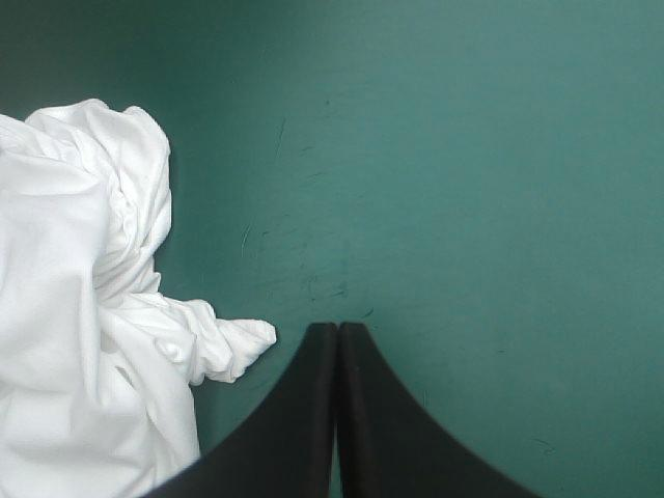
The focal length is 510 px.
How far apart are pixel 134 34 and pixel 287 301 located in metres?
0.241

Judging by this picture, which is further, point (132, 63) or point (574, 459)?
point (132, 63)

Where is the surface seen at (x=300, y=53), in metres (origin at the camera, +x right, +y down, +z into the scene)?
(-0.023, -0.130, 0.390)

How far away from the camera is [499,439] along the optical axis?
1.062ft

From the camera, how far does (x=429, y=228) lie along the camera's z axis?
1.166 feet

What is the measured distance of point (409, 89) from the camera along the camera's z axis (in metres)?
0.378

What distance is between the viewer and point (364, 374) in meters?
0.093

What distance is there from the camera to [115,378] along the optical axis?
1.122 ft

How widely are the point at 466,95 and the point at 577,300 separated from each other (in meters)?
0.160

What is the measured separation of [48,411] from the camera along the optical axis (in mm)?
339

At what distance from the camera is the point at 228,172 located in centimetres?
37.4

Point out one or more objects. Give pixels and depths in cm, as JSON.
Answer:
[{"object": "T-shirt", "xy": [73, 312], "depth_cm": 30.7}]

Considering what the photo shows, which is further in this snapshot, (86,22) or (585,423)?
(86,22)

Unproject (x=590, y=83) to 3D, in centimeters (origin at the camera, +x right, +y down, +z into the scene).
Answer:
(18.5, -10.1, 36.8)

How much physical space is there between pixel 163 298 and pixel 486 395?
224 millimetres

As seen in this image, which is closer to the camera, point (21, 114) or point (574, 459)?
point (574, 459)

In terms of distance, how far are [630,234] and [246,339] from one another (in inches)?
10.39

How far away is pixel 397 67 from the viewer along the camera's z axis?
382mm
